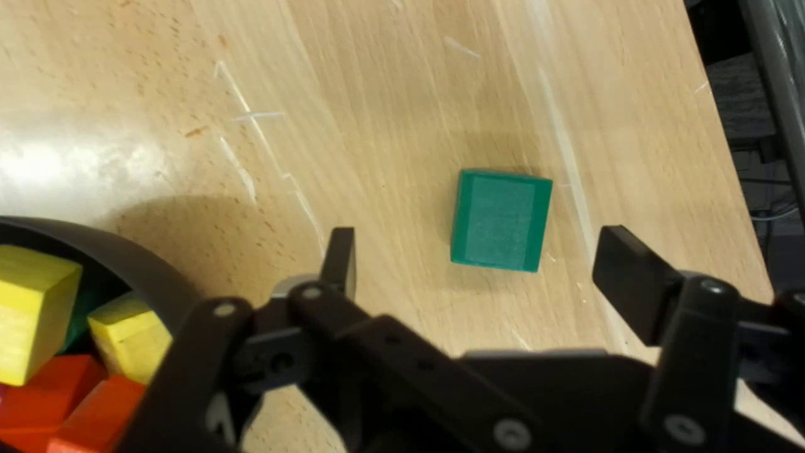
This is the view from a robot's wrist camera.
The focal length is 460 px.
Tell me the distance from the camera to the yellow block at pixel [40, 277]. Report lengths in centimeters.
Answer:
The yellow block at pixel [40, 277] sits 17.5 cm from the camera.
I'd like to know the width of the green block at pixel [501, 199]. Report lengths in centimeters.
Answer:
The width across the green block at pixel [501, 199] works out to 3.9 cm.
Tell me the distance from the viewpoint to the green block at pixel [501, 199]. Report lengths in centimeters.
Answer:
The distance from the camera to the green block at pixel [501, 199] is 19.6 cm.
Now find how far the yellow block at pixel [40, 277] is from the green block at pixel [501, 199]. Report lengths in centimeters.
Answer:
The yellow block at pixel [40, 277] lies at a distance from the green block at pixel [501, 199] of about 18.3 cm.
